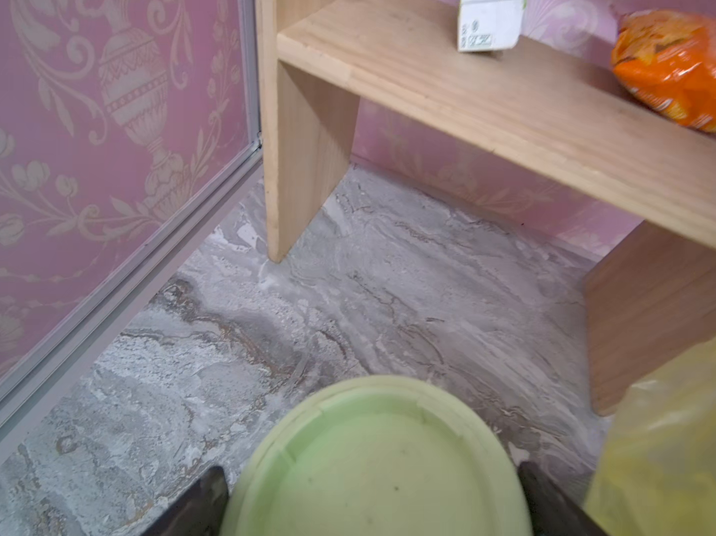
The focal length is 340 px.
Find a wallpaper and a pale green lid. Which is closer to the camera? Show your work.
Wallpaper: pixel (71, 103), depth ≈ 27.7 cm
Pale green lid: pixel (377, 498), depth ≈ 9.0 cm
Compare the depths: 9.0 < 27.7
Closer to the camera: pale green lid
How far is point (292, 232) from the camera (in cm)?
38.1
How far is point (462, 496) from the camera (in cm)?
8.7
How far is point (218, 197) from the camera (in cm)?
44.0
